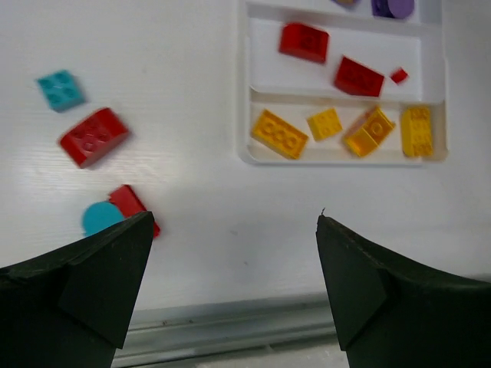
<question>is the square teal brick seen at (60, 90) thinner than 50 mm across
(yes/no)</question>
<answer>Yes.</answer>
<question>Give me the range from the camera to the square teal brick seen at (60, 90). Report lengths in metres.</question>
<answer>About 0.299 m.</answer>
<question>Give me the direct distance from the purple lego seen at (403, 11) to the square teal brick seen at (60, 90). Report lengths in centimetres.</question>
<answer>About 41.0 cm.</answer>
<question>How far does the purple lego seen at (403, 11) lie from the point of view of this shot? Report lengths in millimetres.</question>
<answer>About 374 mm.</answer>
